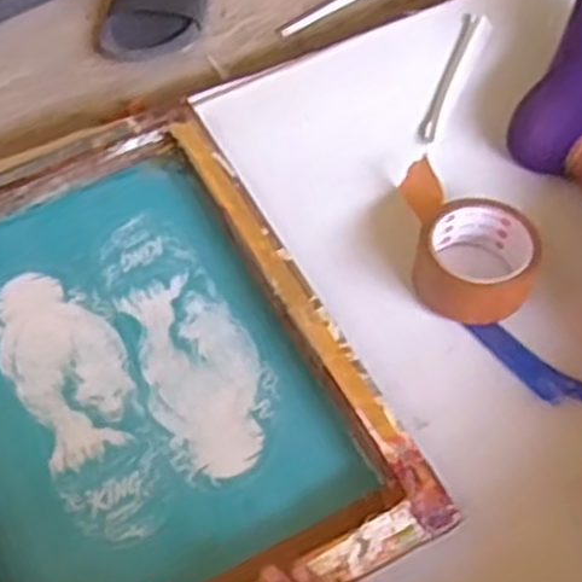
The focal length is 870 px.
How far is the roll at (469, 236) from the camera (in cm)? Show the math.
Opposite edges: (426, 155), (426, 308)
Physical size ≈ 13.2 cm
Apparent size = 308 - 155 = 153 px
Distance from the camera = focal length × physical size / apparent size = 870 × 13.2 / 153 = 75.1 cm
